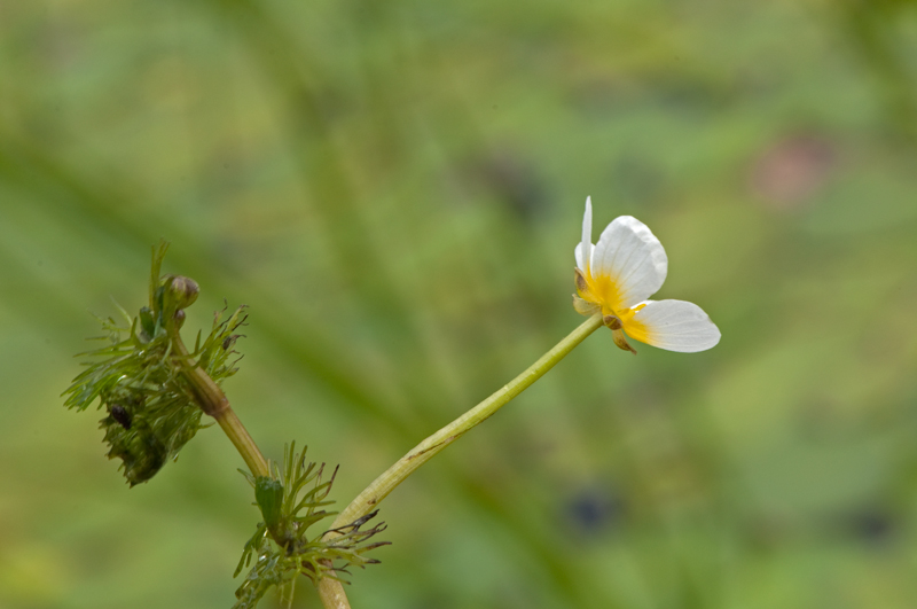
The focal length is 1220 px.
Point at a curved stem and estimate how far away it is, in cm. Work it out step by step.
Location: (460, 427)
Opposite edges: (331, 525), (600, 319)
Span in the image = √((600 − 331)² + (525 − 319)²) = 339 px
Real span ≈ 2.5 cm
Depth = focal length × real span ÷ span in the image = 1220 × 2.5 ÷ 339 = 9.0 cm
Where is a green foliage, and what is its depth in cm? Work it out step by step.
Location: (151, 375)
Opposite edges: (124, 474), (186, 279)
Span in the image = √((186 − 124)² + (474 − 279)²) = 205 px
Real span ≈ 1.5 cm
Depth = focal length × real span ÷ span in the image = 1220 × 1.5 ÷ 205 = 8.9 cm
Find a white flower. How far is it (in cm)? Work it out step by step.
Location: (632, 288)
Opposite edges: (582, 217), (692, 351)
Span in the image = √((692 − 582)² + (351 − 217)²) = 173 px
Real span ≈ 1.4 cm
Depth = focal length × real span ÷ span in the image = 1220 × 1.4 ÷ 173 = 9.9 cm
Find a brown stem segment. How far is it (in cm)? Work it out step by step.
Location: (218, 407)
Opposite edges: (169, 328), (265, 475)
Span in the image = √((265 − 169)² + (475 − 328)²) = 176 px
Real span ≈ 1.3 cm
Depth = focal length × real span ÷ span in the image = 1220 × 1.3 ÷ 176 = 9.0 cm
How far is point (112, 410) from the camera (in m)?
0.089
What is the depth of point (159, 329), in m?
0.089
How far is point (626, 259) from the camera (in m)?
0.101
